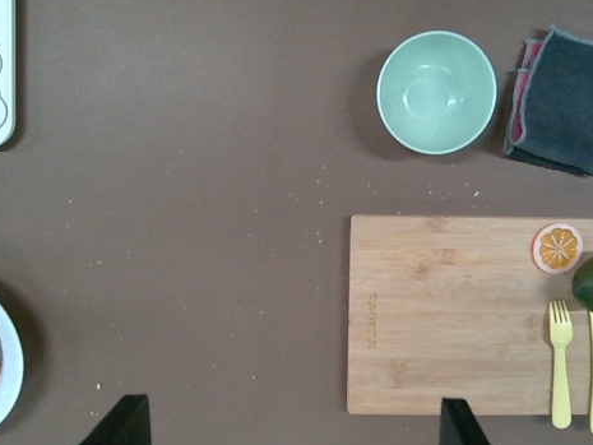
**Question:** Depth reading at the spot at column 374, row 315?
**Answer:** about 22.0 inches

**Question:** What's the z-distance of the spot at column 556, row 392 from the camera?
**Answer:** about 21.8 inches

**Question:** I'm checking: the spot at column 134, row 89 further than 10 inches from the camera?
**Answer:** yep

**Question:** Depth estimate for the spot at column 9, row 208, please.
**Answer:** about 23.1 inches

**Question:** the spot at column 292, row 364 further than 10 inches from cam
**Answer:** yep

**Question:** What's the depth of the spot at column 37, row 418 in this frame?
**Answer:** about 24.5 inches

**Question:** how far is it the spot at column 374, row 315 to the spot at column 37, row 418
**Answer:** about 17.1 inches

